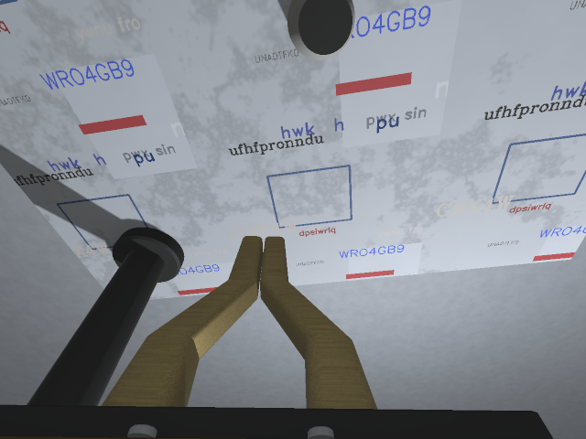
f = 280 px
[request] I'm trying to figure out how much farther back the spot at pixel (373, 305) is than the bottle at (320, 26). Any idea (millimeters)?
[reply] That's about 1432 mm.
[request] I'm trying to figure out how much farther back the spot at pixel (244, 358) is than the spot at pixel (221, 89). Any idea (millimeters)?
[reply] That's about 1671 mm.
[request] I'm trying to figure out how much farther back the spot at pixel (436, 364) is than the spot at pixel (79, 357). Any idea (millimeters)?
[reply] That's about 1727 mm.
